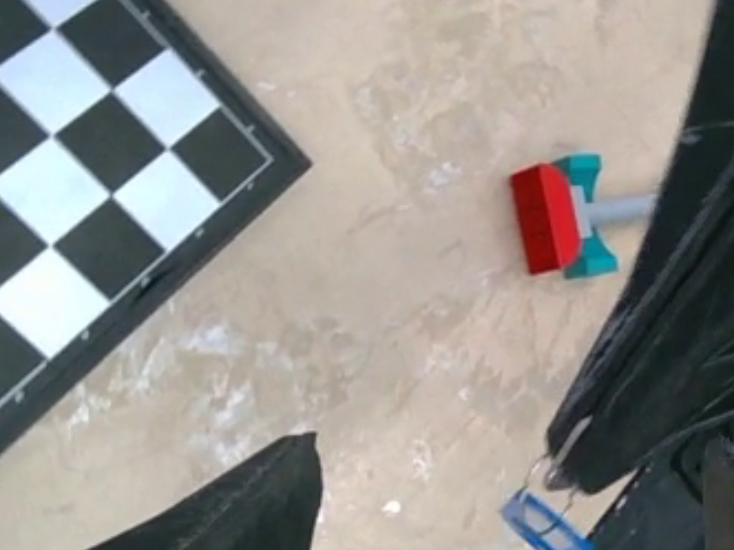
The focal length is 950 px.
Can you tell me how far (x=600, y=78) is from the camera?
624mm

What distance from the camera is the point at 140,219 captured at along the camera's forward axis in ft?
1.559

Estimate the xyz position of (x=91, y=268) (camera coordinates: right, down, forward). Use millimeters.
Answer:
(-121, -3, 463)

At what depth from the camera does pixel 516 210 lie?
0.582m

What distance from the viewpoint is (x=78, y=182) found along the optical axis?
18.35 inches

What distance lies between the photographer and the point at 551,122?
1.979 feet

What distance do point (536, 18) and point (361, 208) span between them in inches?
7.19

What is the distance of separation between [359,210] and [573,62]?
0.619ft

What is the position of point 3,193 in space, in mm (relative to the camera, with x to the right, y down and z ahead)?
(-154, -35, 454)

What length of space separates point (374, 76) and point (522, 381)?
0.652 feet

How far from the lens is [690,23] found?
0.665 meters

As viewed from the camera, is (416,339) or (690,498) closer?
(416,339)

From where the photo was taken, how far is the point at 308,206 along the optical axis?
1.741 feet

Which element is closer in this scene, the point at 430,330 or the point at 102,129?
the point at 102,129

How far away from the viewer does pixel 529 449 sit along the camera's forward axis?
0.563 meters

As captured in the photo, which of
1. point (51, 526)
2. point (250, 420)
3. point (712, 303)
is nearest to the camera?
point (712, 303)

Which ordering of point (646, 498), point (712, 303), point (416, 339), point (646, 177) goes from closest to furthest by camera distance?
point (712, 303)
point (416, 339)
point (646, 498)
point (646, 177)

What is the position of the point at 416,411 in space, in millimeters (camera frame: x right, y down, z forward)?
(30, 77, 539)

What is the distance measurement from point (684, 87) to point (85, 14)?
15.53 inches

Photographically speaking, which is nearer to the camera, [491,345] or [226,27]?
[226,27]

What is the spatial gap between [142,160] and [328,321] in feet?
0.408

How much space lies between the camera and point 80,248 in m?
0.463

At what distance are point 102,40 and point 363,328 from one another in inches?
7.51
